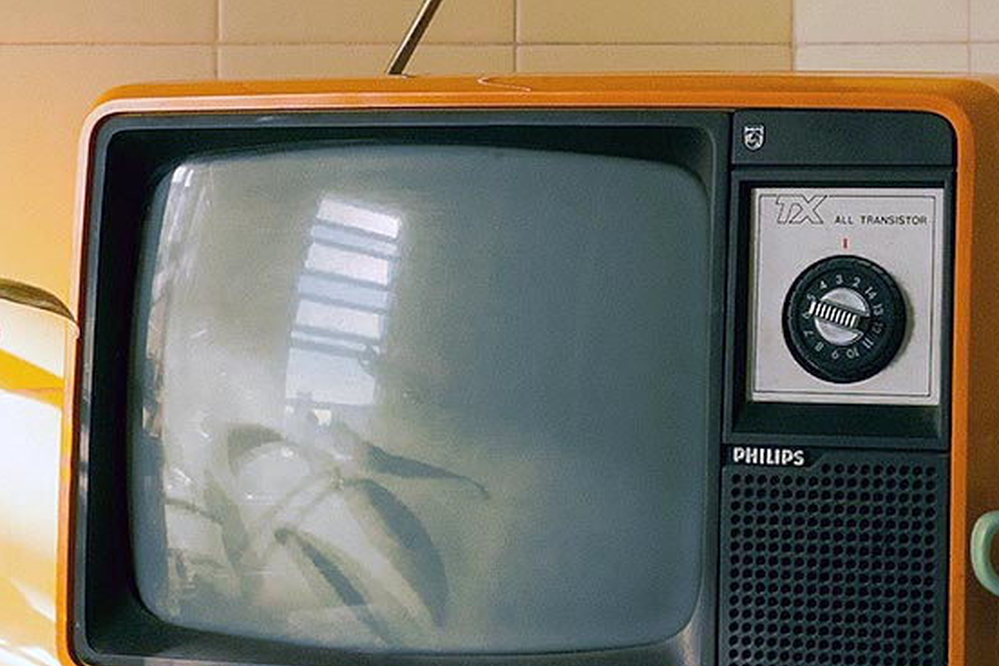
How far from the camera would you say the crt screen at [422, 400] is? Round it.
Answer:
112 centimetres
